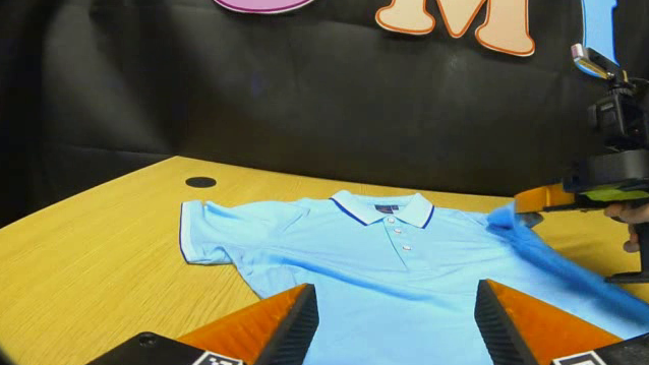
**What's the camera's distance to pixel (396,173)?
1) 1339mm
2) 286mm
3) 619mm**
3)

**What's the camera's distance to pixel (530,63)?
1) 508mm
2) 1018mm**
1)

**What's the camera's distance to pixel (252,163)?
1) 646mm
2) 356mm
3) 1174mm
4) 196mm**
1)

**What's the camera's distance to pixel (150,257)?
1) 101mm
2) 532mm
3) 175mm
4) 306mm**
4)

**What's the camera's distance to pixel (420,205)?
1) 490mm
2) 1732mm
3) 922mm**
1)

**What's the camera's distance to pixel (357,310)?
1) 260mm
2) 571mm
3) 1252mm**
1)

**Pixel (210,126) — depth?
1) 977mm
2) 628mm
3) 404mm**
2)

